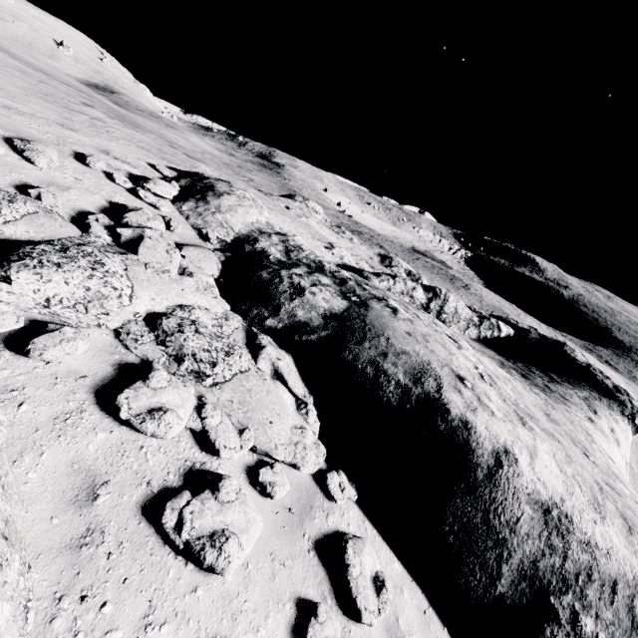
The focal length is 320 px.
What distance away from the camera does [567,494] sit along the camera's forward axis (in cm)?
612

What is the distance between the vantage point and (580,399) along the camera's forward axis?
623 inches

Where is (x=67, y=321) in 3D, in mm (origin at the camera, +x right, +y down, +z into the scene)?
(-3347, 33, 4242)

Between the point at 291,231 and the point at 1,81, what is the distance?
12.7m

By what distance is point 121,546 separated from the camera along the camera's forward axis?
9.70 feet

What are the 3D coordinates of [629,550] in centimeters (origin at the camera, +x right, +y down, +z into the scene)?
(581, 434, 597)

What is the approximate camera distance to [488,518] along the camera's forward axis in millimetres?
5578

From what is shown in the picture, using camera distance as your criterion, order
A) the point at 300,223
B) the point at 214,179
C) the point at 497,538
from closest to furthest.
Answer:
the point at 497,538
the point at 214,179
the point at 300,223

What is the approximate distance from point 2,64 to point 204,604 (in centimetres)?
1600

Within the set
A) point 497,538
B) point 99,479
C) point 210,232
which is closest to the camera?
point 99,479

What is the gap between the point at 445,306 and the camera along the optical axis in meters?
20.0

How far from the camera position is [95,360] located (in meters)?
4.16

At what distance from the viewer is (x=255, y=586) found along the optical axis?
3.54 m

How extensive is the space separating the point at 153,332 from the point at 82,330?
3.11 feet

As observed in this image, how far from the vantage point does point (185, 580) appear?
10.3ft

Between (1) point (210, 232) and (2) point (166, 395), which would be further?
(1) point (210, 232)

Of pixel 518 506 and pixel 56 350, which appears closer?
pixel 56 350

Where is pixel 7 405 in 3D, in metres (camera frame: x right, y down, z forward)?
(-3.11, 0.86, 3.18)

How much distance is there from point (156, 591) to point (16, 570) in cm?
117

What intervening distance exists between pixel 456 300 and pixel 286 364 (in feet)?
56.0

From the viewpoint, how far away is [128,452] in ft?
11.9

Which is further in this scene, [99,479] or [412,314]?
[412,314]

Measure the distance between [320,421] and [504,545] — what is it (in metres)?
3.75
